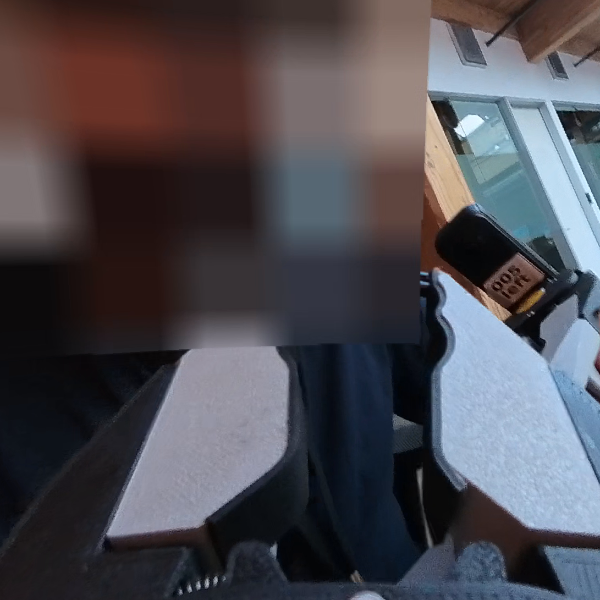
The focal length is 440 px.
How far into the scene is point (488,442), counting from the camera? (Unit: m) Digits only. 0.071
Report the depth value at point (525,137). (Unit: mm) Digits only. 4354
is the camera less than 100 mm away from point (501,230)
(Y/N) N
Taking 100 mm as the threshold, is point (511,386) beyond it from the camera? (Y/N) N
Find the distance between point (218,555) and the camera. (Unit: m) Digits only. 0.065
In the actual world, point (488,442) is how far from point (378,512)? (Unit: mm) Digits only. 329
